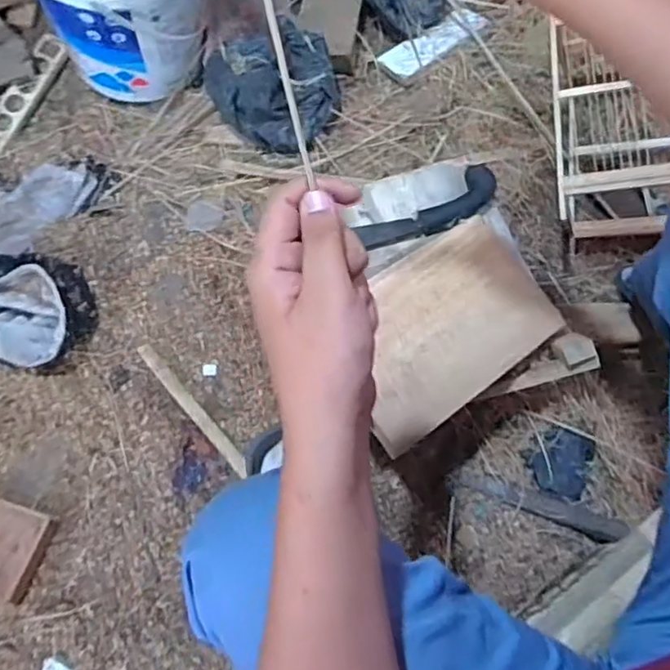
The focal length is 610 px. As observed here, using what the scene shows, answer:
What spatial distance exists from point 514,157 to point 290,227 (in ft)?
2.820

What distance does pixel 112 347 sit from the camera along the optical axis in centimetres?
102.9

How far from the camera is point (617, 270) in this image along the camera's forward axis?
1.000 m

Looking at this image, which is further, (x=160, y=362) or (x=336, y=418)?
(x=160, y=362)

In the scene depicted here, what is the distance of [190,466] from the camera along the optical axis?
3.173ft

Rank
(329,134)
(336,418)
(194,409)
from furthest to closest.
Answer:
(329,134) → (194,409) → (336,418)

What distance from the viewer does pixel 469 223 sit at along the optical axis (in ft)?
2.645

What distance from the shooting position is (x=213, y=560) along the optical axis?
0.456 meters

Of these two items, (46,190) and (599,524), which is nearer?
(599,524)

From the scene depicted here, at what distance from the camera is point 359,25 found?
117.0cm

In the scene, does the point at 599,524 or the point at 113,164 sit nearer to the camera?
the point at 599,524

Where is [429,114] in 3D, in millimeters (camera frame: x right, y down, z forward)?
(179, -416, 1094)

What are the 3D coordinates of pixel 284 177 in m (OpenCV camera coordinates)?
(-0.088, -0.286, 1.075)

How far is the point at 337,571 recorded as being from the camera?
33.5cm

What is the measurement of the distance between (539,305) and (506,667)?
45.1 centimetres

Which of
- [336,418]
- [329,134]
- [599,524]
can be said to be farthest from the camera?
[329,134]

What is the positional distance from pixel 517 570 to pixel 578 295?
444 mm

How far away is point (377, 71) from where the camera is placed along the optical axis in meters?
1.136

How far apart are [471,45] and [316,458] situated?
1.023m

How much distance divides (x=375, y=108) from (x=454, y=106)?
153 millimetres

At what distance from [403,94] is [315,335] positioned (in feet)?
3.092

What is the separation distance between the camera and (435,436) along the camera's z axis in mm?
920

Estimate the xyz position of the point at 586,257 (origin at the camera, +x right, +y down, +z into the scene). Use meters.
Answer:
(0.439, -0.136, 1.021)
